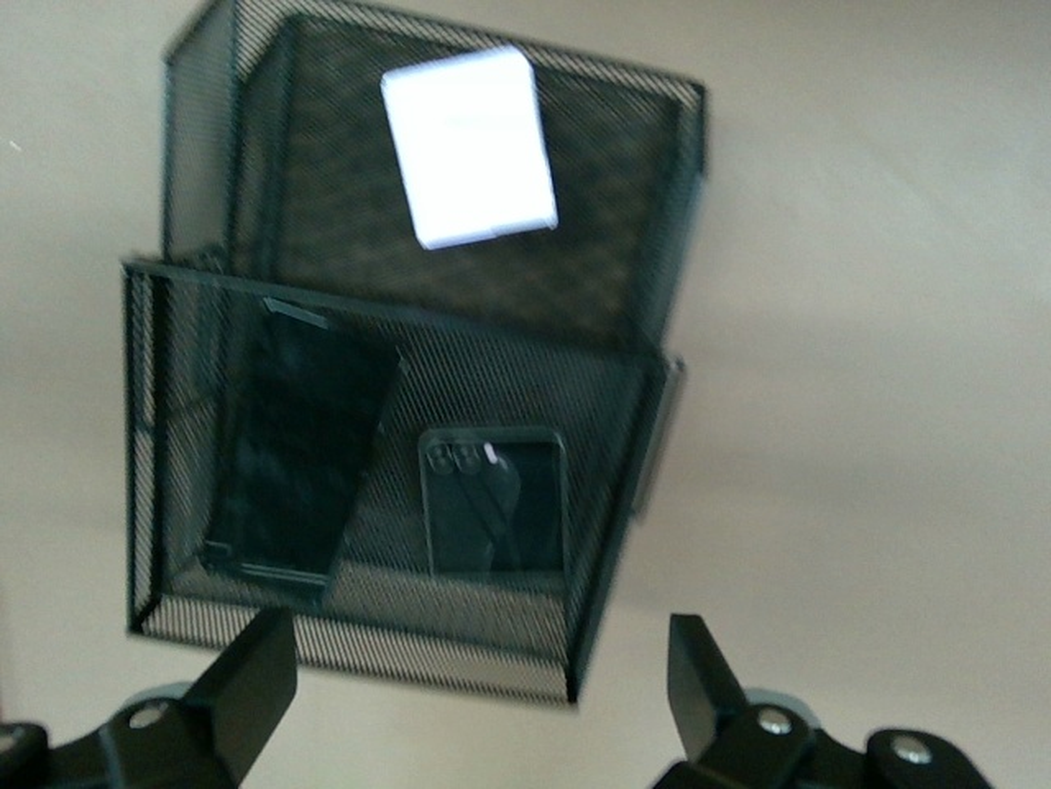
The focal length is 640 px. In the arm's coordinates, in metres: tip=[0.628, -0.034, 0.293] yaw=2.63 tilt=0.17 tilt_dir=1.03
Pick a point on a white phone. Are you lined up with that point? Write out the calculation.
White phone: pixel (472, 147)
Where the gripper would land: (510, 371)
Gap right in the image ≈ -0.022 m
Gap up in the image ≈ 0.141 m
Image right, in the arm's axes = (cos(yaw), sin(yaw)) = (cos(2.63), sin(2.63)) = (-0.872, 0.490)
Image up, in the arm's axes = (-sin(yaw), cos(yaw)) = (-0.490, -0.872)
Move = gap right * image right + gap up * image up = -0.022 * (-0.872, 0.490) + 0.141 * (-0.490, -0.872) = (-0.050, -0.134) m
Goal = tip + move = (0.628, -0.034) + (-0.050, -0.134) = (0.578, -0.168) m
Length of the move = sqrt((-0.050)^2 + (-0.134)^2) = 0.143 m
Lined up (within 0.02 m)? 0.143 >= 0.02, so no
